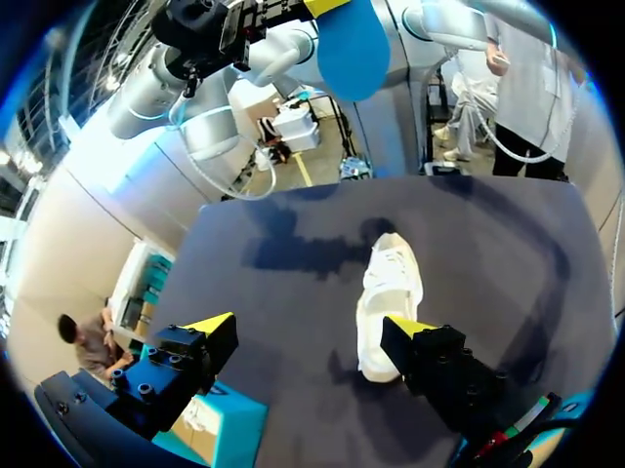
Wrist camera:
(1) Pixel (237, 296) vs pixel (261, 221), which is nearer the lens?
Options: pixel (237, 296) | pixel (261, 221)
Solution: pixel (237, 296)
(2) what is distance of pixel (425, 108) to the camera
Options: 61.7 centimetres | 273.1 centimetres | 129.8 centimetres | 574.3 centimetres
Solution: 61.7 centimetres
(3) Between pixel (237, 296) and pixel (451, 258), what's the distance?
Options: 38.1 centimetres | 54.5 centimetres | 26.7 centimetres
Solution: 54.5 centimetres
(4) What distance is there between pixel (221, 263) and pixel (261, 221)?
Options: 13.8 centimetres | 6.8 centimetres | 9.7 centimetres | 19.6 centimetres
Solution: 19.6 centimetres
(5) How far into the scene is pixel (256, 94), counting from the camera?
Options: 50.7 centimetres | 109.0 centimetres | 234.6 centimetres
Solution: 234.6 centimetres
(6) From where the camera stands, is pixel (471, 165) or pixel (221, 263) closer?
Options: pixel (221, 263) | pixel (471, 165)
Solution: pixel (221, 263)
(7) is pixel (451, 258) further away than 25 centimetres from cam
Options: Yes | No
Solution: Yes
